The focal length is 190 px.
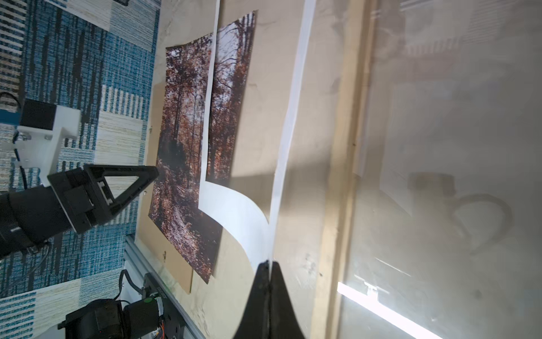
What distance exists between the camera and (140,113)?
0.630 m

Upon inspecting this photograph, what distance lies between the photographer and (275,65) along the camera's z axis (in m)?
0.253

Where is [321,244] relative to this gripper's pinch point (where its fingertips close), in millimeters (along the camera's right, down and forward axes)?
(57, 25, 106)

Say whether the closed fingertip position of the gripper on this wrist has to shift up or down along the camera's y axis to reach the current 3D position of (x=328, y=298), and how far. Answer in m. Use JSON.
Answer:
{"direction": "down", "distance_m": 0.063}

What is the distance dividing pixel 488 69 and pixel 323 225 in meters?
0.162

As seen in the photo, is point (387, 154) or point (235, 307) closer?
point (387, 154)

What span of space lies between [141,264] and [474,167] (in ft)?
2.264

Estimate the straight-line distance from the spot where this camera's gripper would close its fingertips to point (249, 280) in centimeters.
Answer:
19.2

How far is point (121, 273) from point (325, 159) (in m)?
0.679

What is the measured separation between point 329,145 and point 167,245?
1.343 ft

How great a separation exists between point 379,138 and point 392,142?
0.010 metres

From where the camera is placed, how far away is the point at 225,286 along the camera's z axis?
0.960 feet

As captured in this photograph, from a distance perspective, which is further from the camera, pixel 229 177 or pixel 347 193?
pixel 229 177

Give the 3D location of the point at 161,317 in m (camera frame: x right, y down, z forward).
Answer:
(-0.226, 0.300, 0.406)

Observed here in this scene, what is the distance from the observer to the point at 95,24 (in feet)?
1.723

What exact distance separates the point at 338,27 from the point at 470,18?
10.3cm

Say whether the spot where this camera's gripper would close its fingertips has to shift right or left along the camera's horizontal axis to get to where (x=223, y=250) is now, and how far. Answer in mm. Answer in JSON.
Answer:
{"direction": "left", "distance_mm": 70}

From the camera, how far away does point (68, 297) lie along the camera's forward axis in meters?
0.549

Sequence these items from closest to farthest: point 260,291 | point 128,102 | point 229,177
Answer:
1. point 260,291
2. point 229,177
3. point 128,102

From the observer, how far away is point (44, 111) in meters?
0.219

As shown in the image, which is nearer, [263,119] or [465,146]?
[465,146]

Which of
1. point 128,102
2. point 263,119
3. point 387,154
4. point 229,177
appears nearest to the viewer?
point 387,154

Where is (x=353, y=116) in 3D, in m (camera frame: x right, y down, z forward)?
(0.084, -0.046, 0.186)

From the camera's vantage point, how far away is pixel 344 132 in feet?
0.625

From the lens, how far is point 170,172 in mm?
439

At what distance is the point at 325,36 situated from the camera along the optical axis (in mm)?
210

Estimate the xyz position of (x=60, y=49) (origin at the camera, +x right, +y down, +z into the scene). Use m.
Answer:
(-0.525, -0.281, 0.482)
